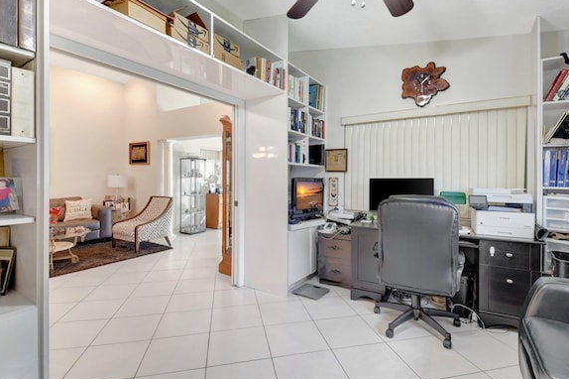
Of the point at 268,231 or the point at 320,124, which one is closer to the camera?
the point at 268,231

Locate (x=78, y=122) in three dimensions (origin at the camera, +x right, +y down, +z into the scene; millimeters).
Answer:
(-4318, -1419, 5950)

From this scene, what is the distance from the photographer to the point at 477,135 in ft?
9.26

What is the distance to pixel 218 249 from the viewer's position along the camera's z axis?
4924 millimetres

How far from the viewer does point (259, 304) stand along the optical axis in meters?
2.76

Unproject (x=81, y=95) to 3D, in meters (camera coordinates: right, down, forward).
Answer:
(-4.32, -2.01, 6.02)

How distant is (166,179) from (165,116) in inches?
51.5

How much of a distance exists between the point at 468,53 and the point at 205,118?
4.24 metres

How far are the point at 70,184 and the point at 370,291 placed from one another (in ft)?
20.2

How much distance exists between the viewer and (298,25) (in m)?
2.99

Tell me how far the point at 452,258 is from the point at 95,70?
7.15 meters

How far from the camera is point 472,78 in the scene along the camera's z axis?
9.30 ft

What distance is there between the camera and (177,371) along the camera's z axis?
1791 mm

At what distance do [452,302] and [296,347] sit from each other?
154 cm

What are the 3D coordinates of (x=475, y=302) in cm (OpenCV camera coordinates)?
(166, 97, 236)

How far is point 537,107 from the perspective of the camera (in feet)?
7.69

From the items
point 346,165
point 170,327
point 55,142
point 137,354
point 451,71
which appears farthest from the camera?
point 55,142

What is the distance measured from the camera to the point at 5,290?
1.25m

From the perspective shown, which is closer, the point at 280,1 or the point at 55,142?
the point at 280,1

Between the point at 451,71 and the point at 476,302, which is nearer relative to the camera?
the point at 476,302

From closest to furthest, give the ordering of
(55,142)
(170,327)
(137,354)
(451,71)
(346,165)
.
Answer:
1. (137,354)
2. (170,327)
3. (451,71)
4. (346,165)
5. (55,142)

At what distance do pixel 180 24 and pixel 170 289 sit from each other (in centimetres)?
263

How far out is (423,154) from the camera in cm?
310
